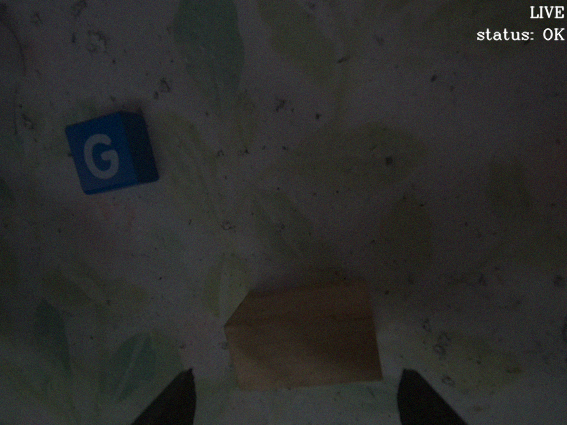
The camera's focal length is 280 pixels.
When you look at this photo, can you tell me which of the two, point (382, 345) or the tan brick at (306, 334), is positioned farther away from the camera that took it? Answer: Point (382, 345).
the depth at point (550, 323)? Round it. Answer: 4 inches.
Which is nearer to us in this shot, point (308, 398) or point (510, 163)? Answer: Point (510, 163).
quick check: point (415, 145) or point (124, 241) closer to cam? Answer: Point (415, 145).
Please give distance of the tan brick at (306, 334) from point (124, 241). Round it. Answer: 4 inches.
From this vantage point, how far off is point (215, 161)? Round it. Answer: 5 inches.
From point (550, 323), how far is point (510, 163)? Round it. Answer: 3 inches.
